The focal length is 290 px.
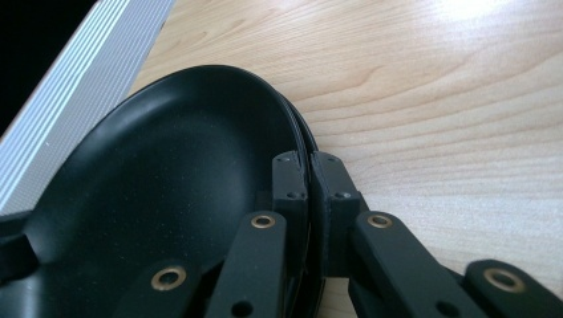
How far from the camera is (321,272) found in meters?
0.081

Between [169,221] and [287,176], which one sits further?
[169,221]

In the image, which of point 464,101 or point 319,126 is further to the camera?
point 319,126

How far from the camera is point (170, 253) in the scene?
0.544 ft

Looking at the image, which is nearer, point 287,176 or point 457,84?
point 287,176

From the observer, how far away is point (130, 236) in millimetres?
184

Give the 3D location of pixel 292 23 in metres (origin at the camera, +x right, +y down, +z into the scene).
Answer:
(0.010, -0.116, 0.245)

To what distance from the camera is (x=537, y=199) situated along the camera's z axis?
0.114 meters

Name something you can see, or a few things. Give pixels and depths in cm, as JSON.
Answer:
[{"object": "top plate", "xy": [165, 199], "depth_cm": 18.5}]

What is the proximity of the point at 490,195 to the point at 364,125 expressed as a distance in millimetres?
70

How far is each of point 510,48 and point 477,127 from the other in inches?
1.94

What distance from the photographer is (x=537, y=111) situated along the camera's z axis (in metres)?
0.128

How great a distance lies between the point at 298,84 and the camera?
0.682ft

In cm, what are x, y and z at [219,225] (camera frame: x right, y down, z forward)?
(-3.4, 3.7, 16.0)

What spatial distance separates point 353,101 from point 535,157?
91 millimetres

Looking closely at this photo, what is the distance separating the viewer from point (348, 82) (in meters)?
0.187

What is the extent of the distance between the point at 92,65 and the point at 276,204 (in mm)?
484

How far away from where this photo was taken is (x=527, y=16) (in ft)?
0.493
